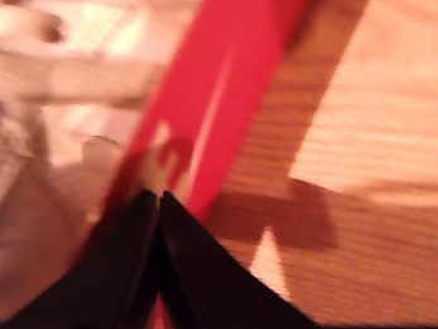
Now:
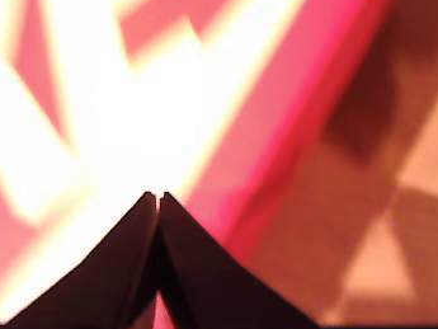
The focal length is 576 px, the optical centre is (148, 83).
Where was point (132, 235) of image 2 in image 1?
on the gripper
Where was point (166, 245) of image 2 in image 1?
on the gripper
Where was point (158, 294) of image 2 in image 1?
on the gripper
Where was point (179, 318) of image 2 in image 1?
on the gripper
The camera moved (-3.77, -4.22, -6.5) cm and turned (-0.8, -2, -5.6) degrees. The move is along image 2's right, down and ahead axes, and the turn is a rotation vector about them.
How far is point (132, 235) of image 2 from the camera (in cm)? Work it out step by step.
Same point in image 1: it moves with the camera, so can't triangulate
Depth by eye ≈ 10.7 cm
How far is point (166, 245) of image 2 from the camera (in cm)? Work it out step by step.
Same point in image 1: it moves with the camera, so can't triangulate
Depth by eye ≈ 10.5 cm
